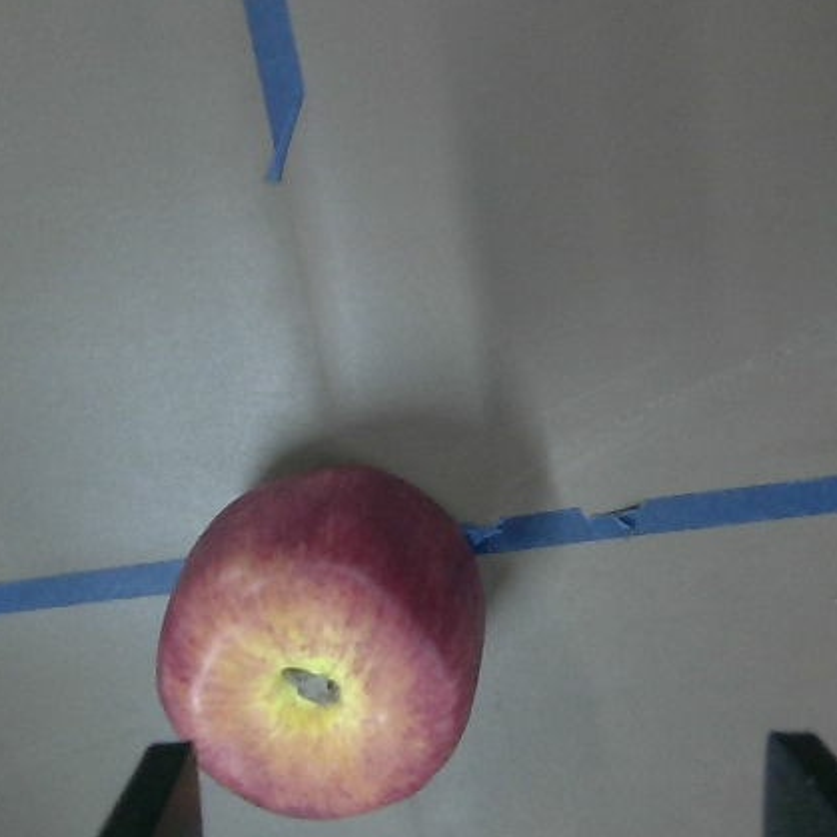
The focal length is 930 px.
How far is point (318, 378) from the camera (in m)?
0.24
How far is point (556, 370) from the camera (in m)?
0.23
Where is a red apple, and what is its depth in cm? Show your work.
Position in the image: (322, 644)
Edge pixels: (280, 814), (367, 467)
Span in pixels = √((367 − 280)² + (814 − 467)²) = 358 px
True span ≈ 7.8 cm
Depth = focal length × true span ÷ span in pixels = 930 × 7.8 ÷ 358 = 20.3 cm
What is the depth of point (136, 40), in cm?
21.6
